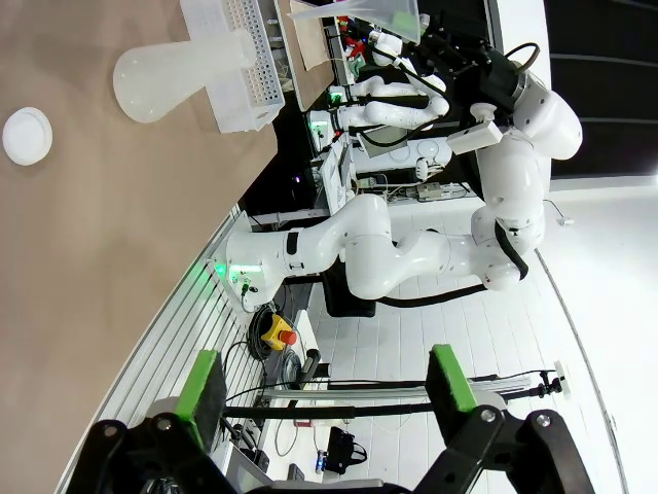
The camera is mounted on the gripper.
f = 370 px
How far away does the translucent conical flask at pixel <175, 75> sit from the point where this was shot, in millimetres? ~362 mm
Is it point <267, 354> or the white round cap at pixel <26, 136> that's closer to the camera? The white round cap at pixel <26, 136>
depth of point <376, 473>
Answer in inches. ~90.8 in
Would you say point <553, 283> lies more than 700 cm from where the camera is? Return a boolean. False
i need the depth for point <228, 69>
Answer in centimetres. ~37.1 cm
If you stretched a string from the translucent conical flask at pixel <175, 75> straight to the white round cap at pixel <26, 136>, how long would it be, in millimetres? ~183 mm
